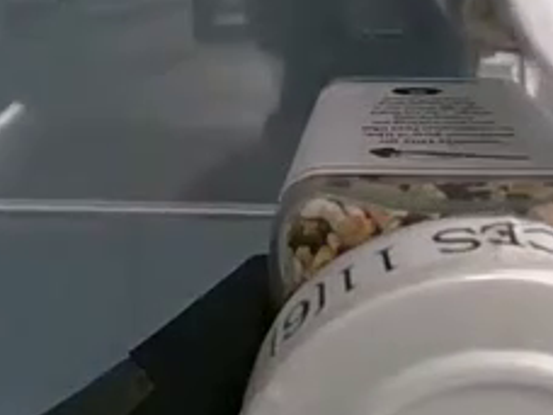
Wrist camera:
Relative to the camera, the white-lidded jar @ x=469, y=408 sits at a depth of 6.6 cm.
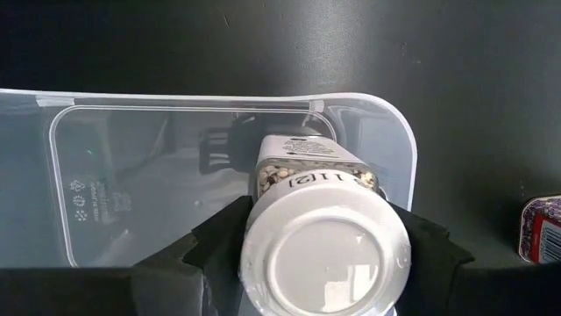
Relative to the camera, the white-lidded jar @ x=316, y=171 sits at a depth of 8.3 cm.
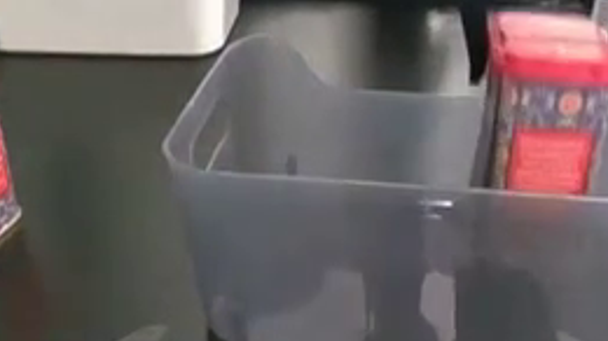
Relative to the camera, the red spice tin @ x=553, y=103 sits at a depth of 27.9 cm.
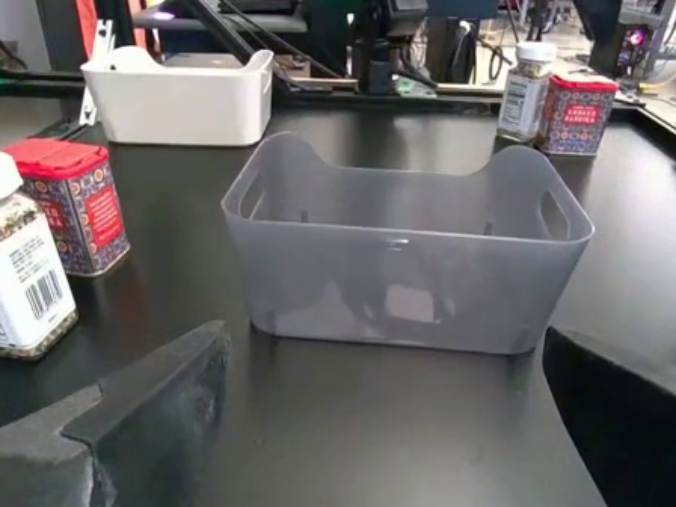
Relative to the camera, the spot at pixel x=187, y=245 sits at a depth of 39.2 cm.
